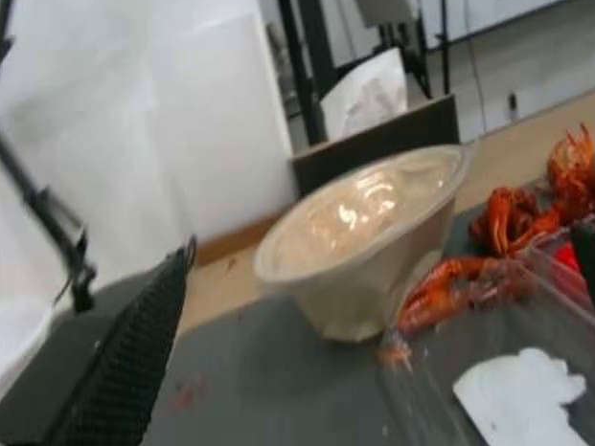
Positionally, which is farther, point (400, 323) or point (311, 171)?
point (311, 171)

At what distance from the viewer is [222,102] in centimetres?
65.8

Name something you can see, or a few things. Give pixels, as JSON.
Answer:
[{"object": "beige bowl", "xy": [366, 240]}, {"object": "clear tray", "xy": [538, 401]}]

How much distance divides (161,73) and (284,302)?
339 mm

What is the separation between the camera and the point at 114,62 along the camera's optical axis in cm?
66.2

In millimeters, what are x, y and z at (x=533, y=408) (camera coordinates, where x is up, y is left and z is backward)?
(-69, -117, -222)

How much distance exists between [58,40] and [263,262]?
468 millimetres

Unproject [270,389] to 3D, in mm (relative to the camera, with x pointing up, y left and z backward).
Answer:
(-91, 18, -343)

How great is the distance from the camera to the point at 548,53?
2.803 metres

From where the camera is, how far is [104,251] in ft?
2.316

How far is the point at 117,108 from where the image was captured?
67.4cm

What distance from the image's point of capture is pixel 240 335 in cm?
43.7

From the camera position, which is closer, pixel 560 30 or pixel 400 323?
pixel 400 323

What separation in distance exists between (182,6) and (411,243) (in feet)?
1.566

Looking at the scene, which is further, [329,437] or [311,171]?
[311,171]

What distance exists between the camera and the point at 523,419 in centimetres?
21.9

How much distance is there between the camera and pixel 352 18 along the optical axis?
2470mm

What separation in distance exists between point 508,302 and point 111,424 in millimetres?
273
